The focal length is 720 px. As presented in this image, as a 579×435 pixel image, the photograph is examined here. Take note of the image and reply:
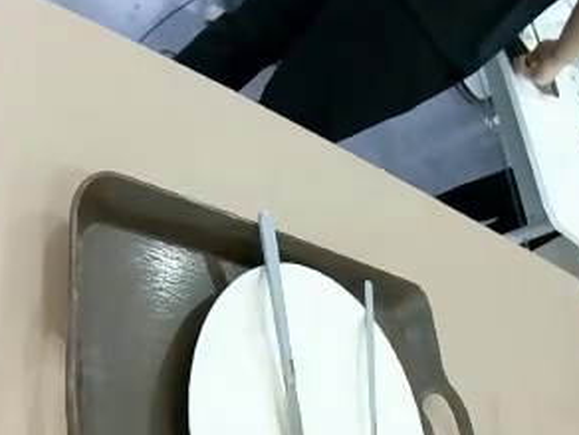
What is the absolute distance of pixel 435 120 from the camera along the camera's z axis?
3.262 m

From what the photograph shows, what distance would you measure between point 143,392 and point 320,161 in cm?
31.5

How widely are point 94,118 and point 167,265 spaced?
10.7 centimetres

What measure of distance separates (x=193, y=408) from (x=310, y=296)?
15.9cm

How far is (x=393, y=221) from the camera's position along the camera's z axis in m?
0.716

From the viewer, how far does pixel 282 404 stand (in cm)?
46.3

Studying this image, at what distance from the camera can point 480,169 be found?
11.475 feet

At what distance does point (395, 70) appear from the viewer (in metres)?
1.132

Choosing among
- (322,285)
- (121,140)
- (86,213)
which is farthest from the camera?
(322,285)

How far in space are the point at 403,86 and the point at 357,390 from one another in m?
0.722

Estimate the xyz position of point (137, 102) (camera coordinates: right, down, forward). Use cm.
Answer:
(-10.6, -8.1, 49.2)

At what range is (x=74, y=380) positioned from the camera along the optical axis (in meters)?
0.352

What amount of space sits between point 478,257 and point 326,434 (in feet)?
1.407

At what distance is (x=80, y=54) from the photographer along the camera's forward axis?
46.5 centimetres

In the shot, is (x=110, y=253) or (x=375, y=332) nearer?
(x=110, y=253)

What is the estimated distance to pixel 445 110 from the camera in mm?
3425

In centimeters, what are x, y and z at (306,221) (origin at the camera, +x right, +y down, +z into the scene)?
(1.4, 0.3, 59.5)

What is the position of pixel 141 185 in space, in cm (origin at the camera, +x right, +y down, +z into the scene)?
(-8.7, -1.9, 41.8)

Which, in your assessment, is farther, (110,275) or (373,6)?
(373,6)

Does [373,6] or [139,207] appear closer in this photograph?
[139,207]

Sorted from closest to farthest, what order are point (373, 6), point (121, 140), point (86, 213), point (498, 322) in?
point (86, 213)
point (121, 140)
point (498, 322)
point (373, 6)

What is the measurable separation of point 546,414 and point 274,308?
54.4 cm

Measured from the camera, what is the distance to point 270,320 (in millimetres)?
479
